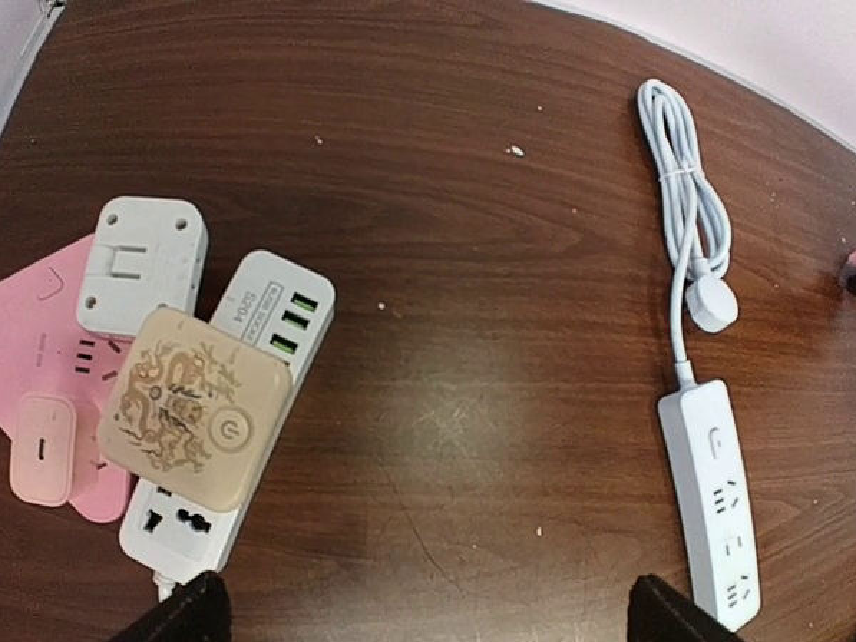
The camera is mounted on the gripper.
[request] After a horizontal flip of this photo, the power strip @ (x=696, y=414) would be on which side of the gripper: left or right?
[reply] left
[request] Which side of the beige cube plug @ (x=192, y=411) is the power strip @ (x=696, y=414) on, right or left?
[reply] right
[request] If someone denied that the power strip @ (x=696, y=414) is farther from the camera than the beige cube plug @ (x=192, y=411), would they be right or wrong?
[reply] wrong
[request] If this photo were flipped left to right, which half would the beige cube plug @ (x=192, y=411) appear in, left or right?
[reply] right
